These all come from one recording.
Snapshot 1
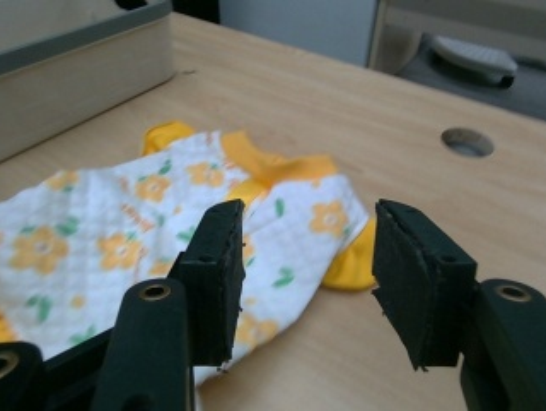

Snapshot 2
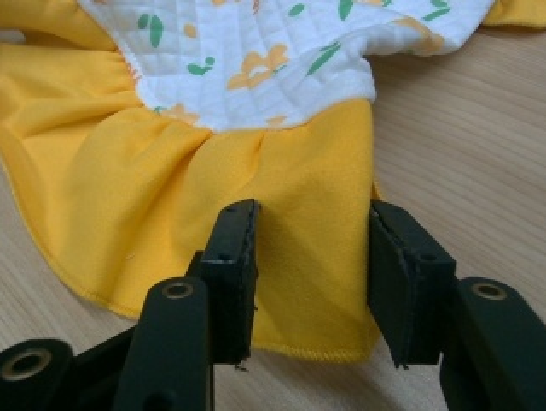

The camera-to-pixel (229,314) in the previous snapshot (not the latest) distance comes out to 0.078 metres.
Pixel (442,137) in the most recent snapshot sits 0.154 metres from the camera.
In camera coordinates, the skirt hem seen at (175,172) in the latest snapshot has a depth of 0.128 metres.
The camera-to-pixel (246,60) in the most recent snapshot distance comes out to 0.164 metres.
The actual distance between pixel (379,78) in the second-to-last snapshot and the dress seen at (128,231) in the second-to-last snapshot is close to 0.349 metres.
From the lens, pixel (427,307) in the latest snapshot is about 0.069 metres away.
